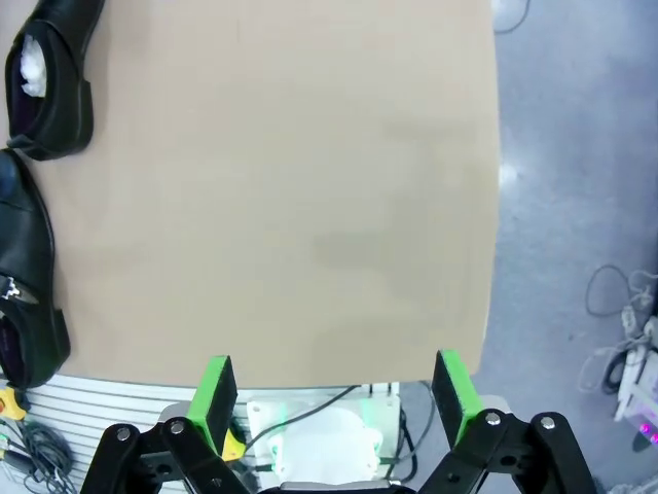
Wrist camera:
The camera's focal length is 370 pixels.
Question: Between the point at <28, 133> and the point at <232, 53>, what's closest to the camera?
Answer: point at <28, 133>

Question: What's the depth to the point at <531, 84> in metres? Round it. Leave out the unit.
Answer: 1.16

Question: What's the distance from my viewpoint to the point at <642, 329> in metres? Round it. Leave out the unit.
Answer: 1.42

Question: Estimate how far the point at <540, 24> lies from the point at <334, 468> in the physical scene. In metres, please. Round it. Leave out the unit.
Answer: 1.58

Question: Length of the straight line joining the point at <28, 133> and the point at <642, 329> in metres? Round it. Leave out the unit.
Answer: 2.28

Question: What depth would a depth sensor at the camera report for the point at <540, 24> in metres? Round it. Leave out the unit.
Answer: 1.09

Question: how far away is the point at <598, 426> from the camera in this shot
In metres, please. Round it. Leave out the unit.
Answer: 1.57

